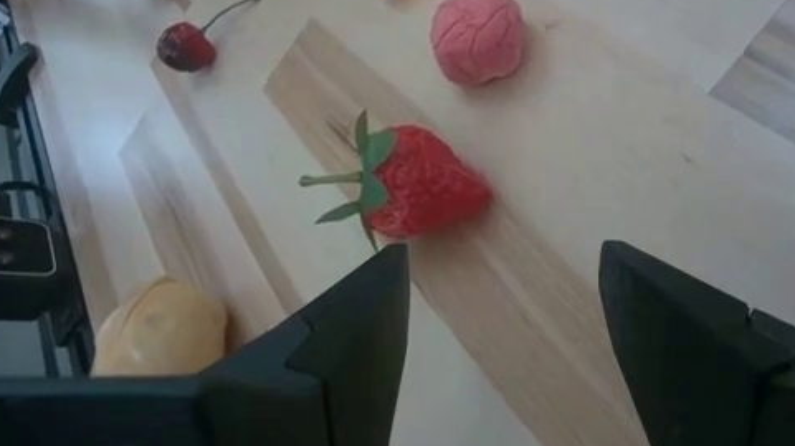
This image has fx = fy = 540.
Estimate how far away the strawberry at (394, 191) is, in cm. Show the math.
Real span ≈ 3.1 cm
Endpoints: (363, 226), (441, 142)
Span in pixels = √((441 - 363)² + (226 - 142)²) = 115 px
Distance = focal length × real span / span in pixels = 540 × 3.1 / 115 = 14.6 cm
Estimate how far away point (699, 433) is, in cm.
7.1
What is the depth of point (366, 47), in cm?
20.1
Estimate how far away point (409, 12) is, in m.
0.194
